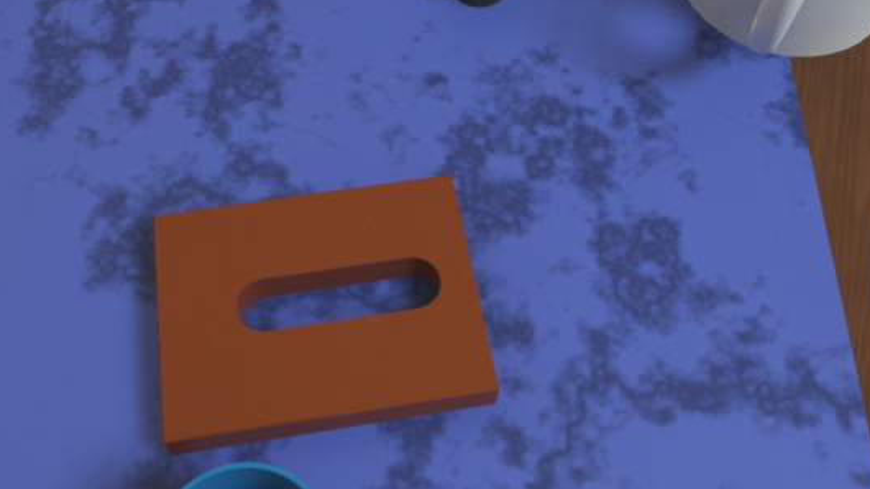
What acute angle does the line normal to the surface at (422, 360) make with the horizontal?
roughly 90 deg

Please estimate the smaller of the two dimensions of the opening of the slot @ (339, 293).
roughly 1.8 centimetres

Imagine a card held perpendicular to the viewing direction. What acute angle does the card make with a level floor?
roughly 28 deg

